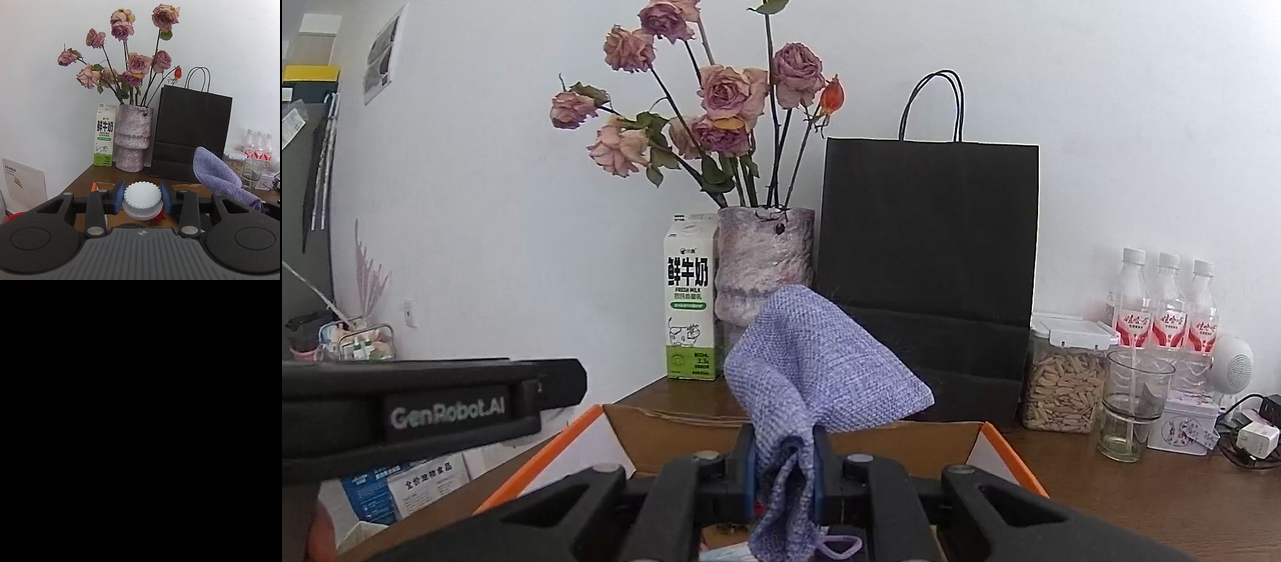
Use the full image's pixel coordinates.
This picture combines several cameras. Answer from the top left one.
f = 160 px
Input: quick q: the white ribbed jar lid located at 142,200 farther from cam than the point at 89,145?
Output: nope
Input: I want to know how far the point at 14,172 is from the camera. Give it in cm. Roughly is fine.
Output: The point at 14,172 appears at a camera distance of 81 cm.
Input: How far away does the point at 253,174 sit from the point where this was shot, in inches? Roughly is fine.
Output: Looking through the camera, the point at 253,174 is about 19 in away.
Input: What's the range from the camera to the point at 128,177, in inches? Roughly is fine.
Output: Seen from the camera, the point at 128,177 lies at a depth of 22 in.
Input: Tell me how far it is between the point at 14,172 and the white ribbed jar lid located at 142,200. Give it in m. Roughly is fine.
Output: Measured in 3D, the distance from the point at 14,172 to the white ribbed jar lid located at 142,200 is 1.09 m.
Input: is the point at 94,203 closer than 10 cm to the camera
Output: yep
